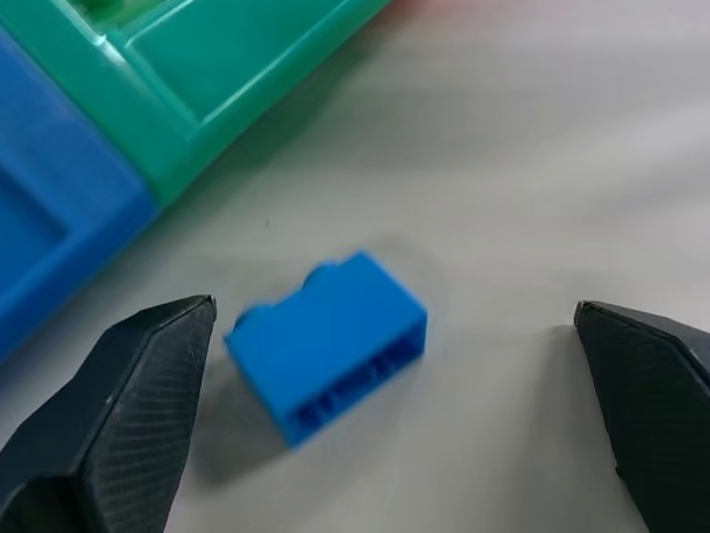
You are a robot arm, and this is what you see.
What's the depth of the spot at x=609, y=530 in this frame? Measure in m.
Estimated at 0.080 m.
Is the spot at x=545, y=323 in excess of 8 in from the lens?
no
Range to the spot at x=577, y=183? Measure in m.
It's 0.127 m away.
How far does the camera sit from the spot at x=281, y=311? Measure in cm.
Estimated at 9.6 cm.
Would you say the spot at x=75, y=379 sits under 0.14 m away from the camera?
yes
